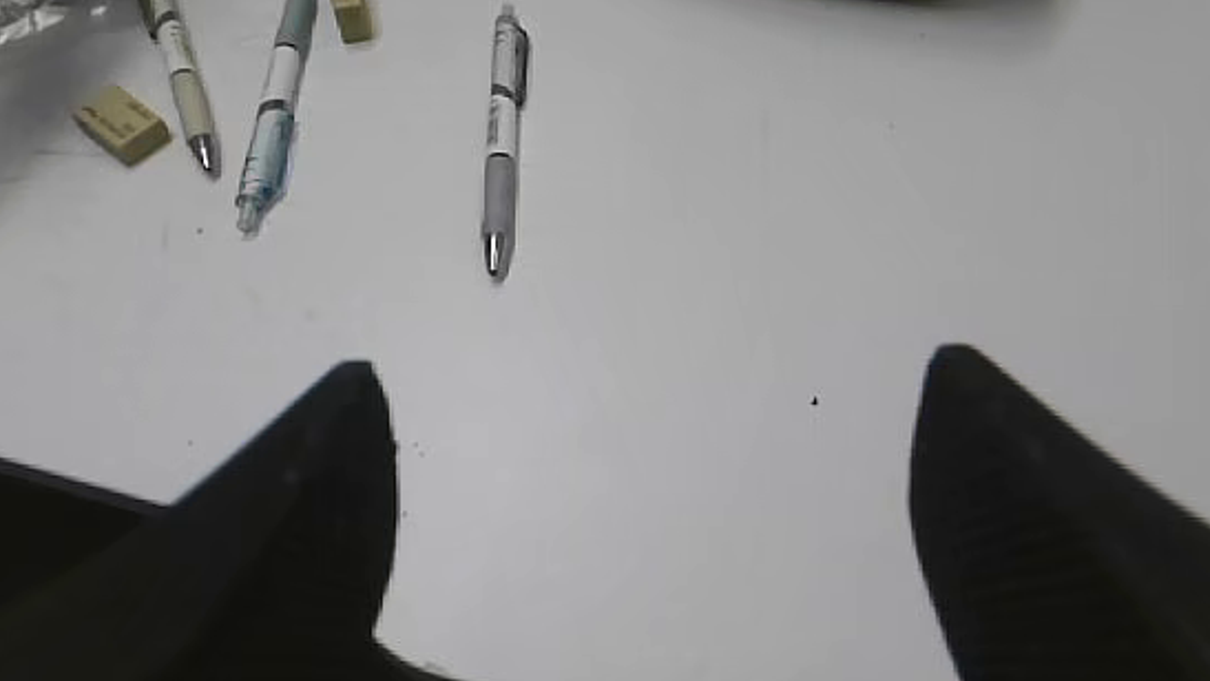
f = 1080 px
the small olive-tan eraser at (127, 129) width estimate = 0.9 in
